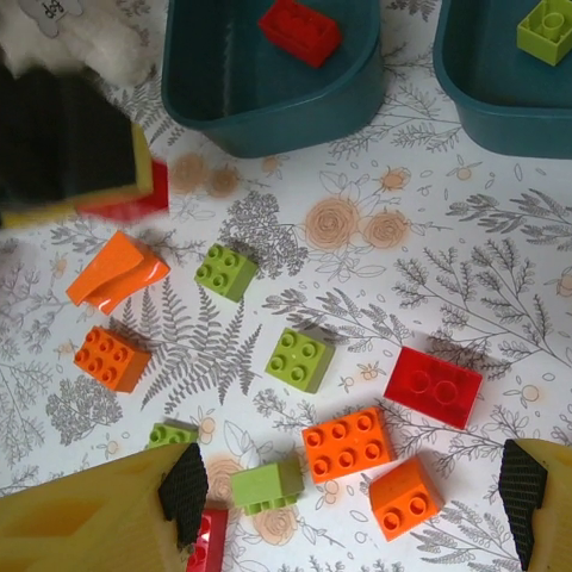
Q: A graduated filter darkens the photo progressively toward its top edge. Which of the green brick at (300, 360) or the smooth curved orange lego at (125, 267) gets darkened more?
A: the smooth curved orange lego
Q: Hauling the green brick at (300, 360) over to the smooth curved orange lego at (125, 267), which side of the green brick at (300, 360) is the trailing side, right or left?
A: right
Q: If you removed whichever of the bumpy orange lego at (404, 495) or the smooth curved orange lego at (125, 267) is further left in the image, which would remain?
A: the bumpy orange lego
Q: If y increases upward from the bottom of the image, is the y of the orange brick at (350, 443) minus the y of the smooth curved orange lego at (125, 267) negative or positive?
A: negative
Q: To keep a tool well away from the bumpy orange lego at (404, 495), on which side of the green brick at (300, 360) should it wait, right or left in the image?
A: left
